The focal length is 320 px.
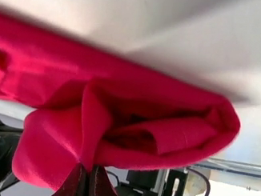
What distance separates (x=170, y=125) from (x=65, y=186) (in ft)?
0.209

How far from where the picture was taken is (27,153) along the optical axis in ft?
0.601

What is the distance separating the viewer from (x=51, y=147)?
17.1 cm

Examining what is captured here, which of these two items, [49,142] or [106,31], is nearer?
[106,31]

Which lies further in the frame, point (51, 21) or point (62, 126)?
point (62, 126)

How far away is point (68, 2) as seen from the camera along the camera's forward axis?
9.7 cm

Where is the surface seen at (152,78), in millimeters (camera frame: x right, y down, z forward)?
(9, -9, 142)

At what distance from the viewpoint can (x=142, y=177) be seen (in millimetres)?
629

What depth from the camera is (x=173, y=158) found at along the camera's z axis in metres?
0.148

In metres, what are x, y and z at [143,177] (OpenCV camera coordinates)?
(0.026, 0.161, 0.629)

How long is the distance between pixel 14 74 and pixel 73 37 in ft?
0.213

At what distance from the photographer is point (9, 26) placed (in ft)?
0.401

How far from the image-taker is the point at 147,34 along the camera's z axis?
0.345 feet

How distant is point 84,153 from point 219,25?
0.076 metres

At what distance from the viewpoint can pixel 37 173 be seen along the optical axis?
0.173 metres

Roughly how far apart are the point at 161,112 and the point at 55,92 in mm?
61

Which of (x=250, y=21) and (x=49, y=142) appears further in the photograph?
(x=49, y=142)
